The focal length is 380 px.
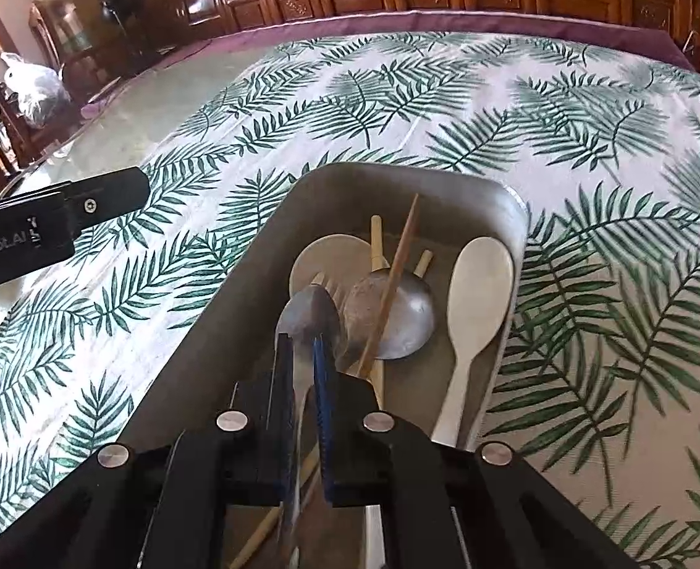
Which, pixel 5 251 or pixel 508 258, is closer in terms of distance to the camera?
pixel 5 251

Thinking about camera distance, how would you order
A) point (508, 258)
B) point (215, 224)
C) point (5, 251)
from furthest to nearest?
point (215, 224) → point (508, 258) → point (5, 251)

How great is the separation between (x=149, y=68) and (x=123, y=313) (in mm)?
1446

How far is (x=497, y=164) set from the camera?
0.26 meters

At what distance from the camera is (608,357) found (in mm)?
158

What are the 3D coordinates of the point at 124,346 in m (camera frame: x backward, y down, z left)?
(-0.224, 0.045, 0.151)

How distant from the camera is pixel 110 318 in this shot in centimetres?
24.3

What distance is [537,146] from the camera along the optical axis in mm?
262

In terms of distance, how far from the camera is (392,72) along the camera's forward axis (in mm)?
387

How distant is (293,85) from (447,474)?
0.46 metres

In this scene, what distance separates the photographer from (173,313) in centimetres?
23.3

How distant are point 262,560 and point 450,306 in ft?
0.48

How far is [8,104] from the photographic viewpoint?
73.1 cm

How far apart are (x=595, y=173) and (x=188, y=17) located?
172.6 cm

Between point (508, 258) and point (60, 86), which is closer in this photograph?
point (508, 258)

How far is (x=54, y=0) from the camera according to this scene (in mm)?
974

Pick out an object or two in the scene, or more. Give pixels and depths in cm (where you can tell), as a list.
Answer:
- metal tray [203, 331]: 15.7 cm
- metal ladle [395, 319]: 17.6 cm
- leaf-print tablecloth [642, 220]
- metal spoon [309, 316]: 15.5 cm
- white rice paddle [479, 294]: 18.1 cm

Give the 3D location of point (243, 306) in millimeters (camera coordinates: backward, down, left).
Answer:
(-177, 11, 50)
